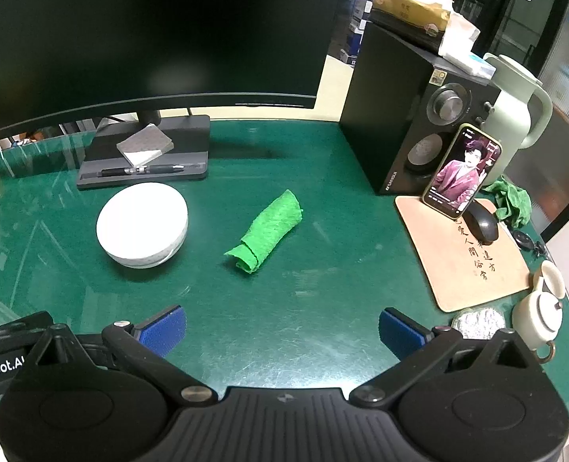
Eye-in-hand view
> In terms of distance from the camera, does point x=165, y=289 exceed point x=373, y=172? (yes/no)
No
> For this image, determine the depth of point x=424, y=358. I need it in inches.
2.8
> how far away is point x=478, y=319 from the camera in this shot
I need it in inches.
11.8
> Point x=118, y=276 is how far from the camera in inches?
11.5
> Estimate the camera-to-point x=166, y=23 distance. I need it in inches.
9.4
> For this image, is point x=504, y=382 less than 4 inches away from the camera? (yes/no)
Yes
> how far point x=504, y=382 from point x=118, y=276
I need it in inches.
13.4
